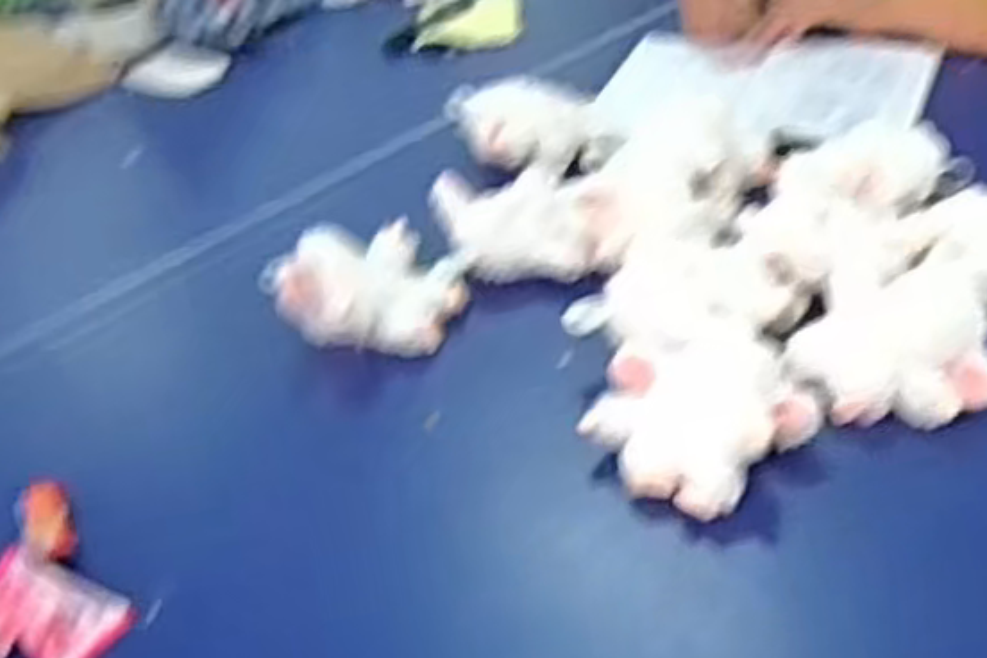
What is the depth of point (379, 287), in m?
0.818
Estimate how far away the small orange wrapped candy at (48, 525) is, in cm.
74.0
